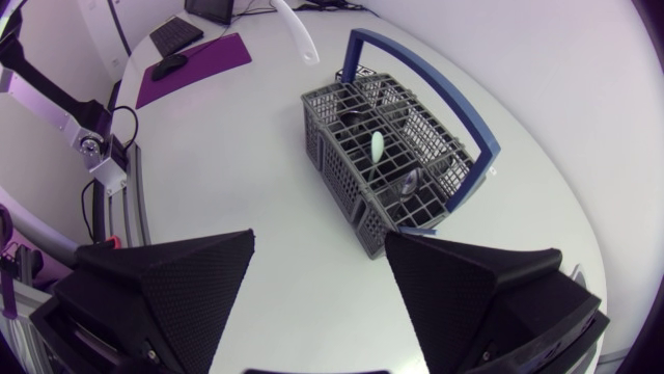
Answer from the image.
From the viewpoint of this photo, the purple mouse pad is 579 millimetres away.
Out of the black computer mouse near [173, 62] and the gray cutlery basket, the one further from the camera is the black computer mouse.
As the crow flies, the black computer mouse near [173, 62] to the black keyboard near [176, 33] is 307 millimetres.
